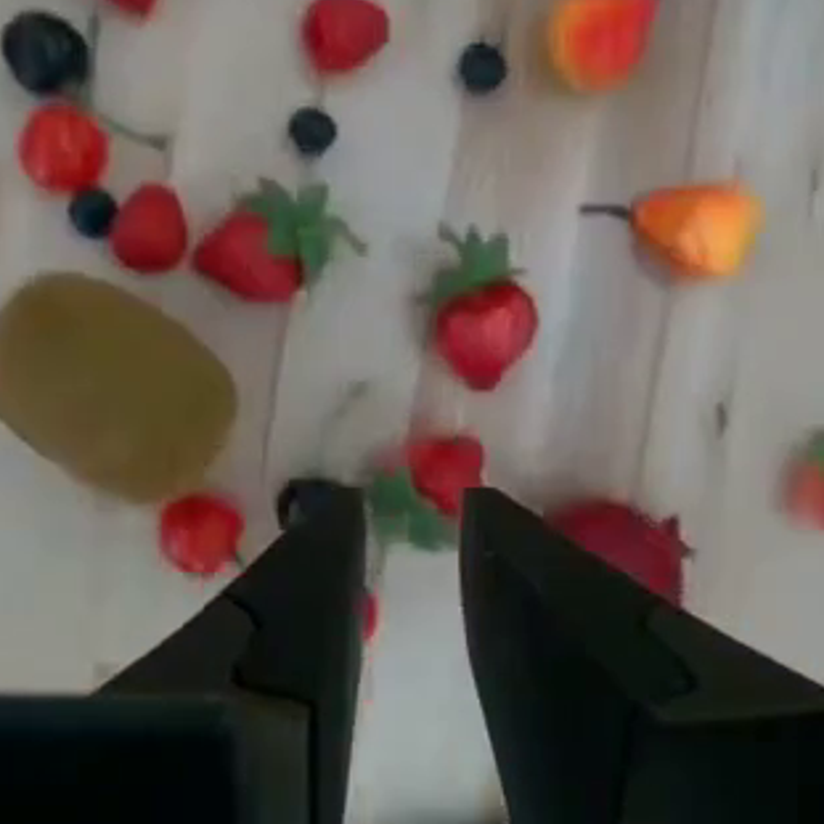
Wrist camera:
Q1. Pick the item nearer the photo's right edge: the kiwi or the strawberry near <480, 303>?
A1. The strawberry

Q2. In the camera image, is it false that the dark berry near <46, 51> isn't on the strawberry near <480, 303>'s right?
A2. No

Q3. Which one is the better candidate to be covered up by placing the other over it, the dark berry or the kiwi?
A3. The dark berry

Q4. Where should a robot be, right or left of the kiwi, to push it away from the side edge of the picture it's nearest?
A4. Left

Q5. Which would take more wrapping paper to cover completely, the dark berry or the kiwi?
A5. The kiwi

